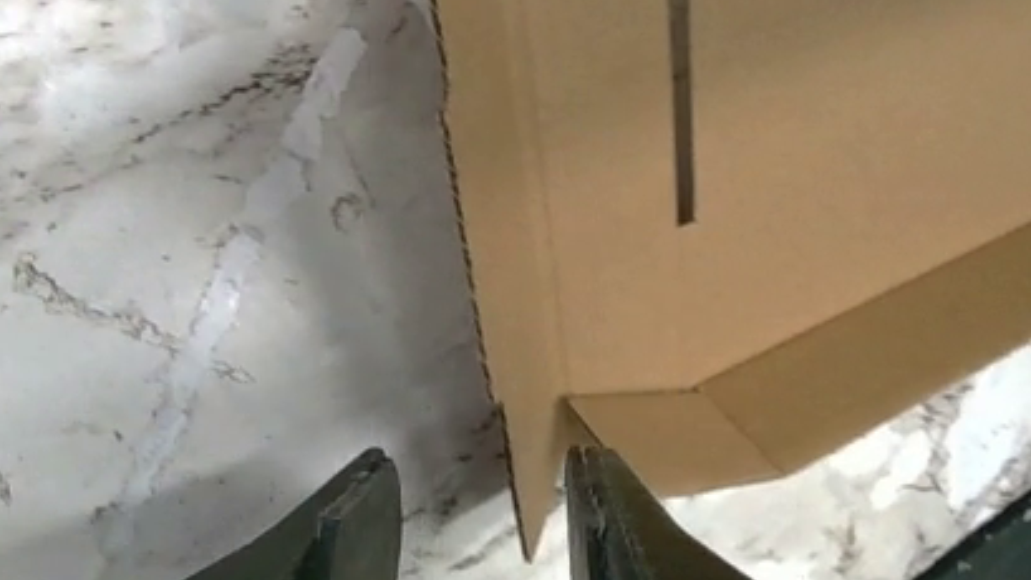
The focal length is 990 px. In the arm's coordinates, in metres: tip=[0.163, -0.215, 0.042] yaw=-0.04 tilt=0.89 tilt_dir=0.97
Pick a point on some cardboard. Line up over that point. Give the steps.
Cardboard: at (865, 44)
Going straight down, the gripper lands at: (388, 427)
Gap right in the picture ≈ 0.099 m
Gap up in the picture ≈ 0.072 m
Picture right, in the arm's axes = (cos(yaw), sin(yaw)) = (cos(-0.04), sin(-0.04)) = (0.999, -0.040)
Picture up, in the arm's axes = (-sin(yaw), cos(yaw)) = (0.040, 0.999)
Move = gap right × picture right + gap up × picture up = 0.099 × (0.999, -0.040) + 0.072 × (0.040, 0.999) = (0.102, 0.068) m
Target = tip + move = (0.163, -0.215) + (0.102, 0.068) = (0.265, -0.147) m
Length of the move = √(0.102² + 0.068²) = 0.123 m
Lined up to begin with (within 0.02 m)? 0.123 ≥ 0.02, so no
